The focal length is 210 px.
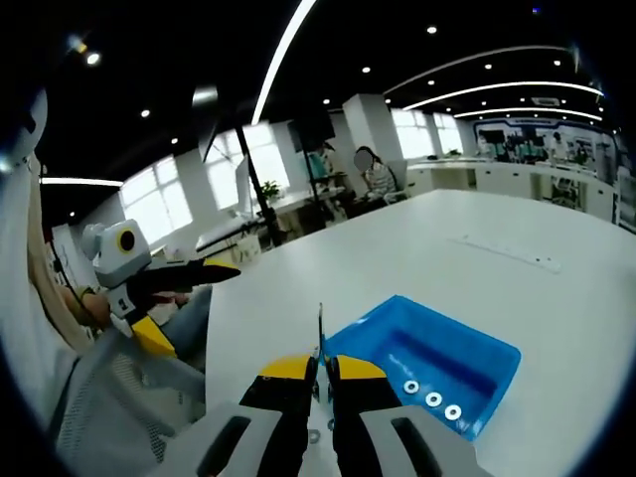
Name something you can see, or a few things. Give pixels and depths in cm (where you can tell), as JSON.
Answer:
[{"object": "blue container", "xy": [467, 343], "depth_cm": 15.1}, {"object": "tweezers", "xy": [321, 331]}]

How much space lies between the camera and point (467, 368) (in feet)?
0.495

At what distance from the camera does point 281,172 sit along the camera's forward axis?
161.40 inches

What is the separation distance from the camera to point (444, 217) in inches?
22.90

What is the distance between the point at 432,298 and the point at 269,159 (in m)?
4.356

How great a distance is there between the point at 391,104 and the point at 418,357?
565.8 cm

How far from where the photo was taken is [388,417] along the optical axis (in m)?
0.048

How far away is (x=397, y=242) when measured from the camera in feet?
1.650

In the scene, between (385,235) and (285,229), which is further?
(285,229)

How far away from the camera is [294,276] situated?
481 mm

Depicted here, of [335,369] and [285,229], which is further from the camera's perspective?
[285,229]

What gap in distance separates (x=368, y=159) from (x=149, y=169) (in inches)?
164.13

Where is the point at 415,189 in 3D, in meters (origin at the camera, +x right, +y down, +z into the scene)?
(1.485, -1.021, 2.930)

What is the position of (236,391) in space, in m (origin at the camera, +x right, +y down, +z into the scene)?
(-0.109, 0.176, 0.212)

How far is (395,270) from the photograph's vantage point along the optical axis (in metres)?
0.388

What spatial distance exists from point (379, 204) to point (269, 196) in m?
1.618

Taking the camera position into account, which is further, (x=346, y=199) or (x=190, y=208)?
(x=190, y=208)

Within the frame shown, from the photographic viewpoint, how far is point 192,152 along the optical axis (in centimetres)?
328.1
